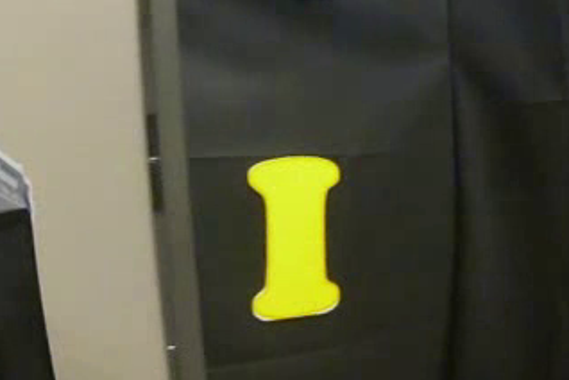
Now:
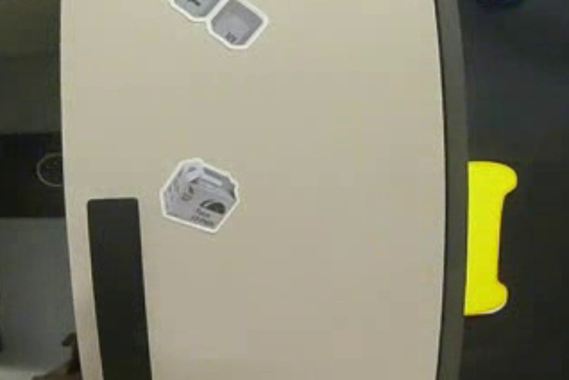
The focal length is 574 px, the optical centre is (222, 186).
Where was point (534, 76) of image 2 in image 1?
[354, 65]
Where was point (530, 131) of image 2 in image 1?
[351, 123]
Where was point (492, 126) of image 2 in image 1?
[306, 118]
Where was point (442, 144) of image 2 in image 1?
[146, 133]
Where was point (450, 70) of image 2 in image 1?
[155, 49]
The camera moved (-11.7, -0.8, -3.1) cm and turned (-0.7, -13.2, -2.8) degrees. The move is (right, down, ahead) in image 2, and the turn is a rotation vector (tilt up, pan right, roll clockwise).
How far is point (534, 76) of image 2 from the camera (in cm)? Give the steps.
Same point in image 1: (354, 65)
Lens distortion: too large to triangulate
Depth by eye ≈ 102.1 cm
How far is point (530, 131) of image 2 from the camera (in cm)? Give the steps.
Same point in image 1: (351, 123)
Lens distortion: too large to triangulate
Depth by eye ≈ 102.4 cm
